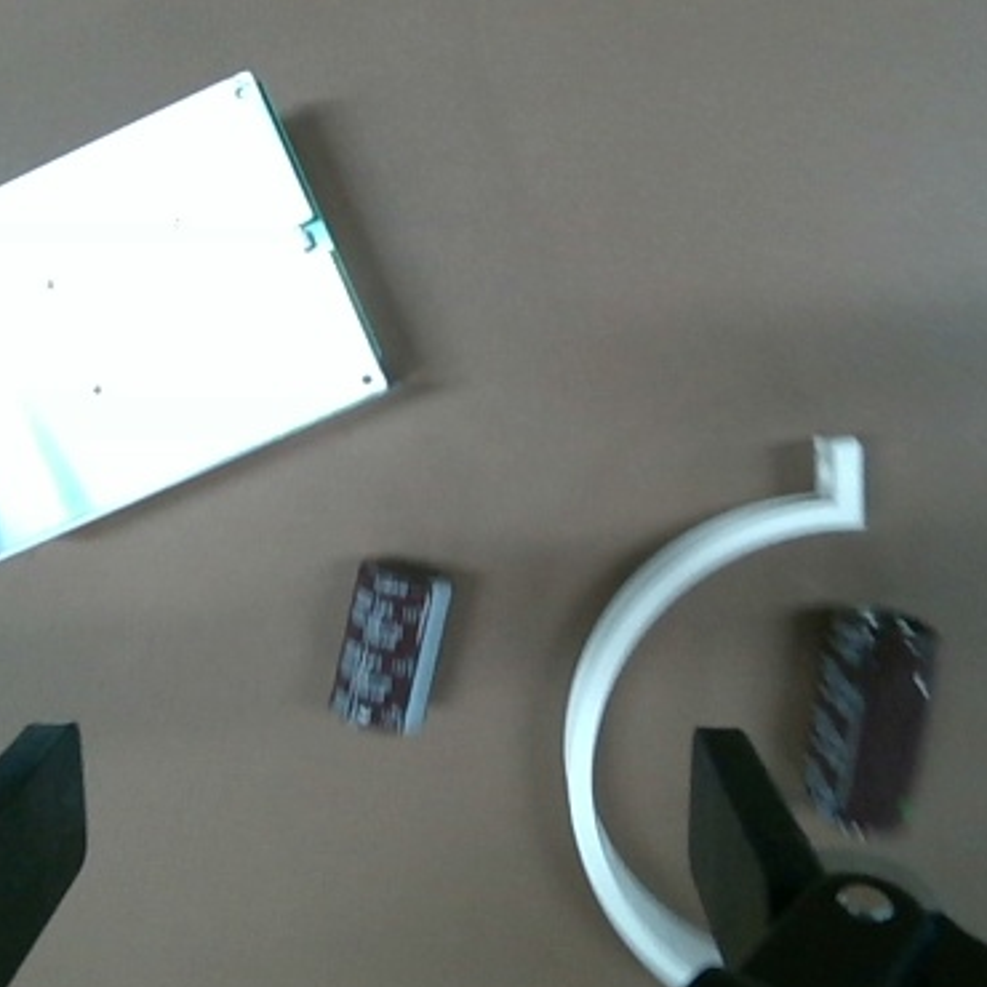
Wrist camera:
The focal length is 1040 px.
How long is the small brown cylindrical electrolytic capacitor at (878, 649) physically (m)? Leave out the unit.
0.064
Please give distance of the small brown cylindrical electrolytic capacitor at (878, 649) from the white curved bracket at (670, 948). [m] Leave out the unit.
0.113
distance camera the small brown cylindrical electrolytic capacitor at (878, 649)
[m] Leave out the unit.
0.300
